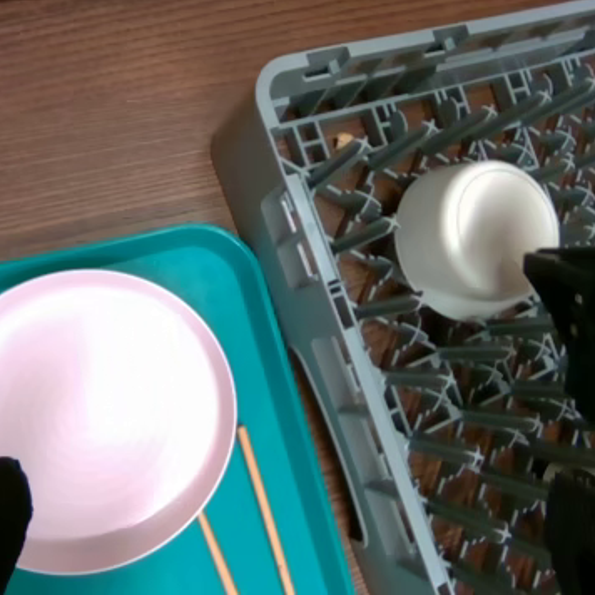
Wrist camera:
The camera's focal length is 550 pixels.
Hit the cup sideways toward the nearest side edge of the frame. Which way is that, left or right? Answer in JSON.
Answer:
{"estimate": "right"}
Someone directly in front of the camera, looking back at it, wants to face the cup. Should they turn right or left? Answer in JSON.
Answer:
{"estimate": "left"}
